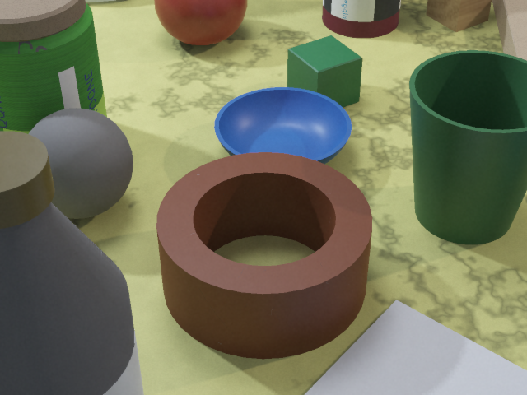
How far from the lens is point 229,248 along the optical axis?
1.688 feet

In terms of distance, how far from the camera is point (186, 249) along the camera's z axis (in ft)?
1.454

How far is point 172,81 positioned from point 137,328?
0.813 feet

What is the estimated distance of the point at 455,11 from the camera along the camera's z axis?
27.78 inches

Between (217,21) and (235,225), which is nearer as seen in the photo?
(235,225)

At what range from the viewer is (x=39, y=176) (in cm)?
24.7

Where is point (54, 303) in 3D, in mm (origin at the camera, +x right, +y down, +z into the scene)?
(-63, 32, 263)

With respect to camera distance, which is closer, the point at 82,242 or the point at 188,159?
the point at 82,242

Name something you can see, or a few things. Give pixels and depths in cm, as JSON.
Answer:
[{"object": "block", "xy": [326, 70], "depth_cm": 59.8}, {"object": "cup", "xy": [465, 160], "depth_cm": 46.8}]

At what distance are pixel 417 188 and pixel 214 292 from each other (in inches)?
6.10

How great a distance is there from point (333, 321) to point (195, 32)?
30.2cm

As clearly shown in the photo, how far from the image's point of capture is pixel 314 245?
50.9 cm

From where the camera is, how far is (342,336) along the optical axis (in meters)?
0.461

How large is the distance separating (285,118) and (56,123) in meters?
0.171

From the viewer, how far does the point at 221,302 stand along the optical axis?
0.429 m

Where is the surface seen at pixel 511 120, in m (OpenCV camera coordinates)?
(0.149, -0.046, 0.522)

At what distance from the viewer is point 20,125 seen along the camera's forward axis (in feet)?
1.764
